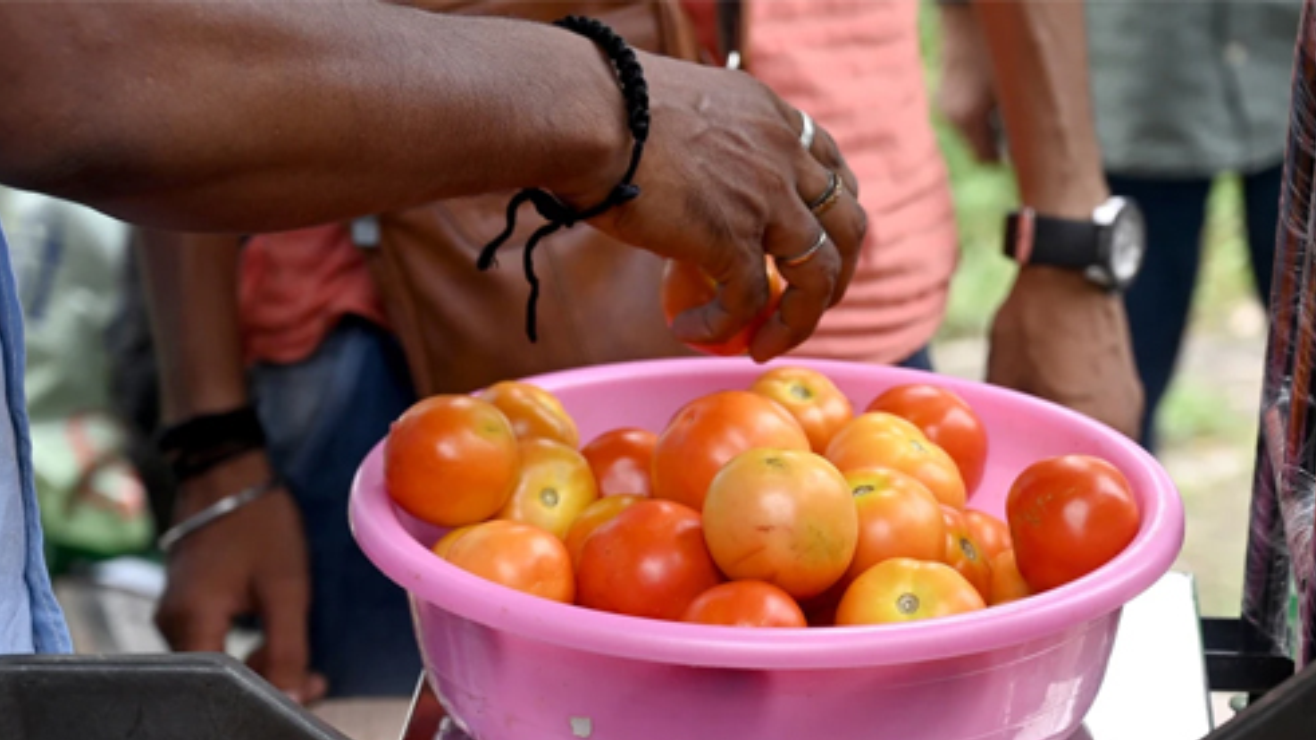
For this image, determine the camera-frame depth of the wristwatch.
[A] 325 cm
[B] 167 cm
B
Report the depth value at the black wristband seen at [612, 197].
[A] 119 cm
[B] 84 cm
A
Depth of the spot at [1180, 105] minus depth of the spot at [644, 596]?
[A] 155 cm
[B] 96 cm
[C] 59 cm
B
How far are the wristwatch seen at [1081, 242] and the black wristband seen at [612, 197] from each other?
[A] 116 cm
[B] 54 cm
B
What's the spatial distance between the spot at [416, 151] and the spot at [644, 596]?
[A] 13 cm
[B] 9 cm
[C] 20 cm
C
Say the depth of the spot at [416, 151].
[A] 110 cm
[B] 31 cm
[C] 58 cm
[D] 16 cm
A
